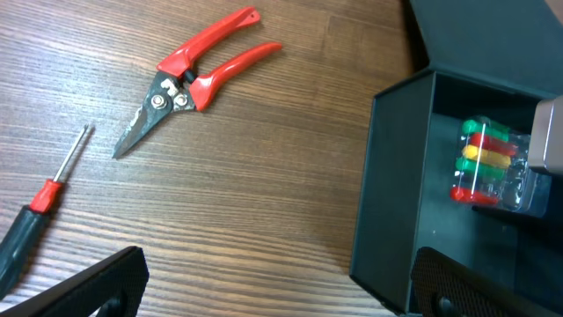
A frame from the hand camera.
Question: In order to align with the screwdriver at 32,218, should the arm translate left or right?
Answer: The answer is left.

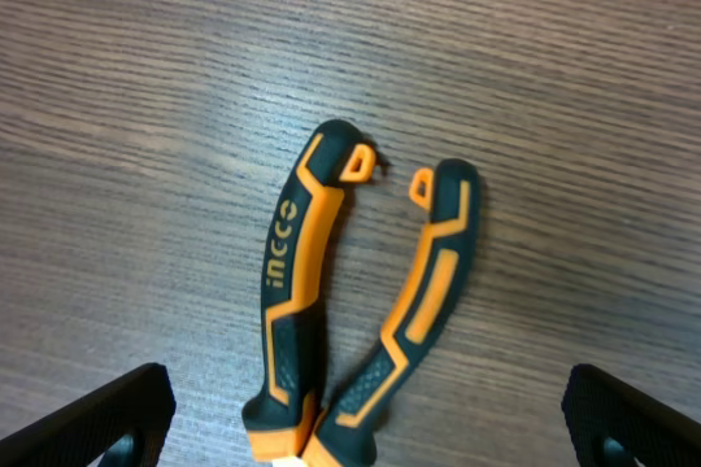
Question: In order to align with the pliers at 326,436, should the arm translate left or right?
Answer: The answer is left.

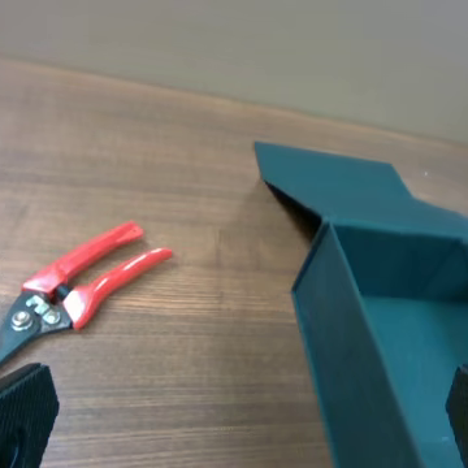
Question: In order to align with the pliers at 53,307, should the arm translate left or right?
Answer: The answer is left.

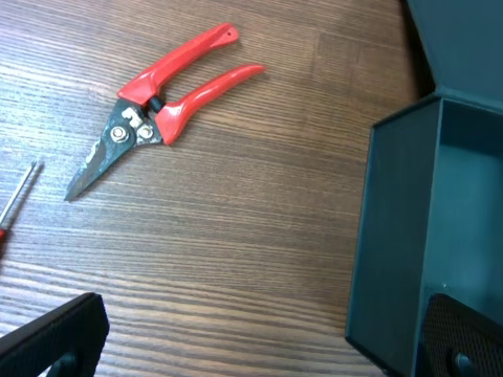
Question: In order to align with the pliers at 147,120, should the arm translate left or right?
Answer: The answer is left.

